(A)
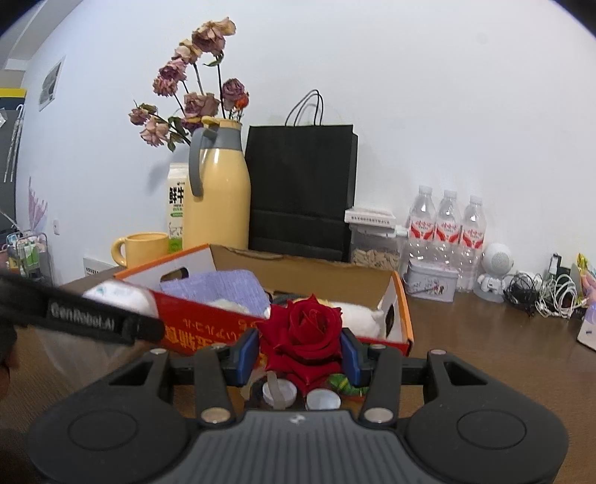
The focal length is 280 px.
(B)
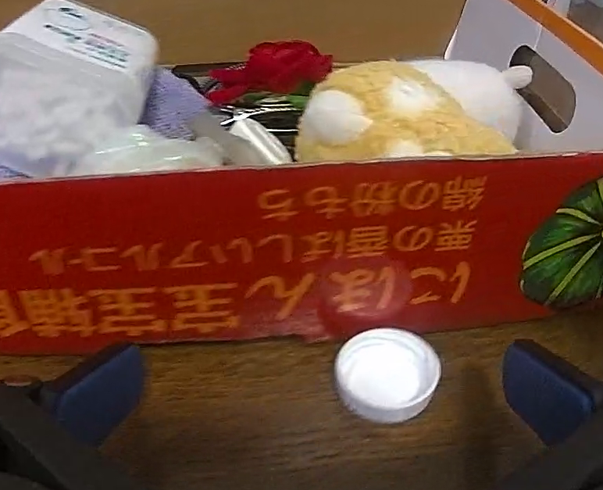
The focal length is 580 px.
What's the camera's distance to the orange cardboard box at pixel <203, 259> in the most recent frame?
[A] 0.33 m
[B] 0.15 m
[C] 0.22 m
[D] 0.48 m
B
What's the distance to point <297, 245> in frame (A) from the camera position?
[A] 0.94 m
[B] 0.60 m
B
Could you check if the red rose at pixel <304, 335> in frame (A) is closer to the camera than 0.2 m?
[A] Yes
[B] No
A
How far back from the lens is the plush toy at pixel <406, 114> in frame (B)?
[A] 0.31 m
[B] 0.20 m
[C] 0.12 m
B
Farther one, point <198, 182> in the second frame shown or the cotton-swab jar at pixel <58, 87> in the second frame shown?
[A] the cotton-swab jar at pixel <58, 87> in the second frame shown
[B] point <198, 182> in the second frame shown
A
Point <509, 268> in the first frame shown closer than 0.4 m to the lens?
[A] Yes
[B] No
B
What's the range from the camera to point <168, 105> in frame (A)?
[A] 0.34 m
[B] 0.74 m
B
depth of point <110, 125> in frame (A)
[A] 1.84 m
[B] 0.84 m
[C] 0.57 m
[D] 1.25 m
B
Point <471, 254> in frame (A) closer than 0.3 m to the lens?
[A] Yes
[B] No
B
